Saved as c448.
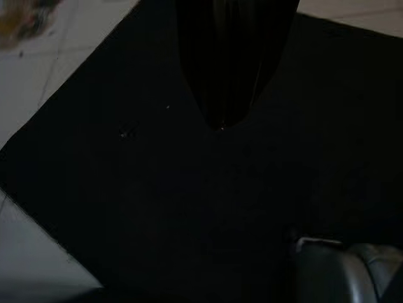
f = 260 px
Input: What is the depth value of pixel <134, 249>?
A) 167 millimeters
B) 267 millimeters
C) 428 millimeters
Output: B
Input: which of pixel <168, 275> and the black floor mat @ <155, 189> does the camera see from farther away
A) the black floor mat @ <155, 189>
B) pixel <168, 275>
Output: A
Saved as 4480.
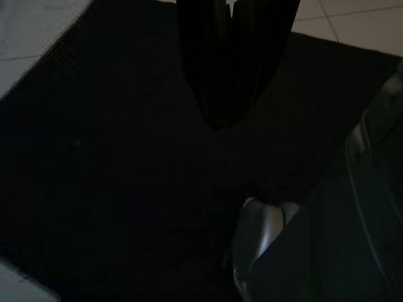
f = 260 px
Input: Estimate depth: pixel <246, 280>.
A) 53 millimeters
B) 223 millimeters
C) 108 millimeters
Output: B
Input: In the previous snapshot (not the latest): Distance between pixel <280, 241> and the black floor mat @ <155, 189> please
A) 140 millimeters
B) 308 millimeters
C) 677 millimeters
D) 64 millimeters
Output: A
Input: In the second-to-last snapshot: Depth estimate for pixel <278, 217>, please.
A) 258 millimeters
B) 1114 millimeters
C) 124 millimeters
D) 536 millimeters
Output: A
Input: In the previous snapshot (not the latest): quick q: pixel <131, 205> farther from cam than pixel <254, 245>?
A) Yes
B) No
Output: A
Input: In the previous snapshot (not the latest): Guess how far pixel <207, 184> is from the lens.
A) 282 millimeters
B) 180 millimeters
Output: A
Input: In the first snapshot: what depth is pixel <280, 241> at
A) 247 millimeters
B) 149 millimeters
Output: A
